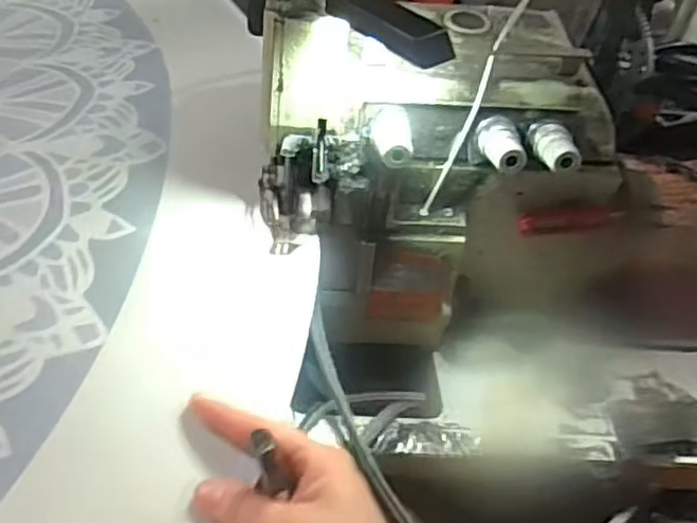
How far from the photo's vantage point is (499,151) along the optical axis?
0.404 m

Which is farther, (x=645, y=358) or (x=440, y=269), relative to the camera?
(x=645, y=358)

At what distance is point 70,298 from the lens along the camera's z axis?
0.403m

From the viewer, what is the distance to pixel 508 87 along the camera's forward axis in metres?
0.429

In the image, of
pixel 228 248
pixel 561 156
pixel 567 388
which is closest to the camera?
pixel 561 156

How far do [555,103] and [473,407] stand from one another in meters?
0.227

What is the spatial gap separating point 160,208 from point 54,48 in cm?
22.5

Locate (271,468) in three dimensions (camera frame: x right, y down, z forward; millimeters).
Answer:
(-39, 100, 342)

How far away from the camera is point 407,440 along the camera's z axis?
1.631 feet

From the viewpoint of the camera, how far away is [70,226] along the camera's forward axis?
0.431m

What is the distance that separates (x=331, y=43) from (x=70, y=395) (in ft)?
0.819

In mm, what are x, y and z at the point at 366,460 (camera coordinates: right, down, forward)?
(10, 130, 467)

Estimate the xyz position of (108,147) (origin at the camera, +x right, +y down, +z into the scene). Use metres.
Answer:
(-0.172, -0.081, 0.474)

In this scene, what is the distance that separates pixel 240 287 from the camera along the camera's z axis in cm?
43.5

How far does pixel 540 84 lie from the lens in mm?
431

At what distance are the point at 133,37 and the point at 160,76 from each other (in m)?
0.083

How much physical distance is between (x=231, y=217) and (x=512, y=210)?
7.65 inches

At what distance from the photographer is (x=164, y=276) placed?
0.425 m

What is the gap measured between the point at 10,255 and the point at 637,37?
429 millimetres

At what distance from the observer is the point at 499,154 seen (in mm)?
405

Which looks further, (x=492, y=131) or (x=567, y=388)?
(x=567, y=388)

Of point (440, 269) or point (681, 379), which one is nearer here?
point (440, 269)

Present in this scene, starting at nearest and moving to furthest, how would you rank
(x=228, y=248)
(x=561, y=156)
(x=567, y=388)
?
1. (x=561, y=156)
2. (x=228, y=248)
3. (x=567, y=388)
